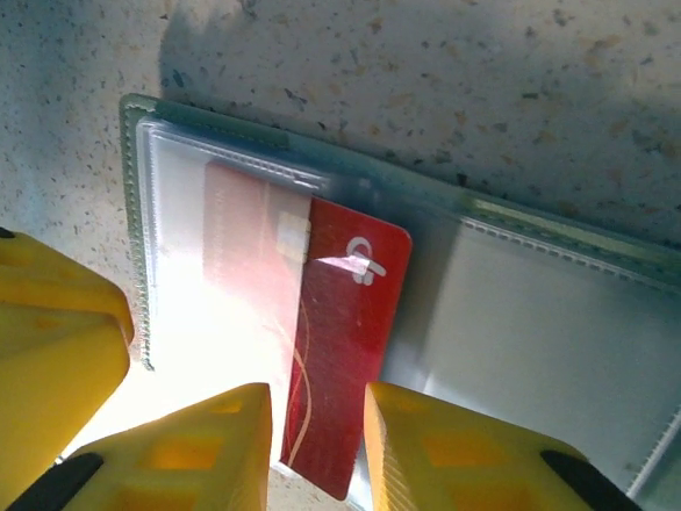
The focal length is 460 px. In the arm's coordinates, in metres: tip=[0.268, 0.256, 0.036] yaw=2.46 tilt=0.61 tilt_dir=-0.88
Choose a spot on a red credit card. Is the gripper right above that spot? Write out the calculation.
Red credit card: pixel (359, 252)
Where the gripper would land: (361, 361)
Error right in the image ~ -0.001 m
Error up in the image ~ 0.027 m
Image right, in the arm's axes = (cos(yaw), sin(yaw)) = (cos(2.46), sin(2.46)) = (-0.777, 0.630)
Image up, in the arm's axes = (-sin(yaw), cos(yaw)) = (-0.630, -0.777)
Move = error right * image right + error up * image up = -0.001 * (-0.777, 0.630) + 0.027 * (-0.630, -0.777) = (-0.016, -0.022) m
Goal = tip + move = (0.268, 0.256) + (-0.016, -0.022) = (0.252, 0.234) m
Distance to move = sqrt((-0.016)**2 + (-0.022)**2) = 0.027 m
Lined up (within 0.02 m)? 0.027 >= 0.02, so no
